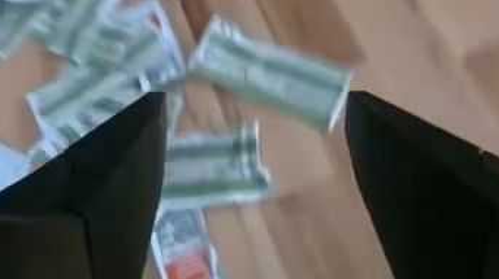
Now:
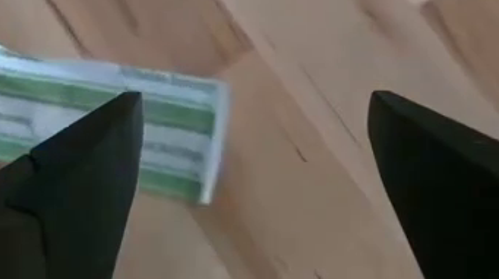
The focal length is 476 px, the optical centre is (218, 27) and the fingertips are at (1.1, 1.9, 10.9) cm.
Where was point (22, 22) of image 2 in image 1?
[250, 25]
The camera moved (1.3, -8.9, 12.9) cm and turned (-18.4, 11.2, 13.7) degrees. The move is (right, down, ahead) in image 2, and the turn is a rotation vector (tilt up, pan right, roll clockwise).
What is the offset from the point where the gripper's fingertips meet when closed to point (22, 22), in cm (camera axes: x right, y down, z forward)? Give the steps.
Same point in image 1: (250, 25)
Lens distortion: small
Corrected for the turn = (250, 25) rotated by (18.4, -11.2, -13.7) degrees = (135, -130)
Parallax in y = -130 - 22 = -152 px
Pixels from centre = -130 - 27 = -157 px
Depth = (focal length * move down - pixels from centre * move ahead) / parallax = (476 * (-8.9) - (-157) * 12.9) / (-152) = (-4236.4 - (-2025.3)) / (-152) = -2211.1 / (-152) = 14.5 cm
Right of the camera = (x - centre x) * depth / focal length = (22 - 218) * 14.5 / 476 = -6.0 cm
Down from the camera = (y - centre y) * depth / focal length = (22 - 27) * 14.5 / 476 = -0.2 cm
Offset = (right, down, depth) - fingertips = (-6.0, -0.2, 14.5) - (1.1, 1.9, 10.9) = (-7.1, -2.1, 3.6) cm
Between the fingers? no
